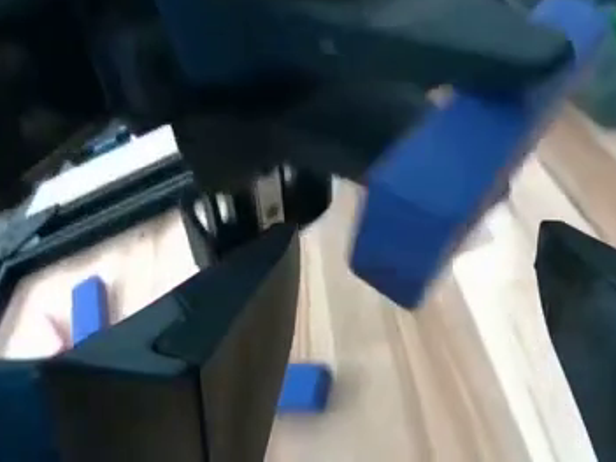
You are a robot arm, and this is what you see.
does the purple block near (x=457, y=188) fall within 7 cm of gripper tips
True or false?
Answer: true
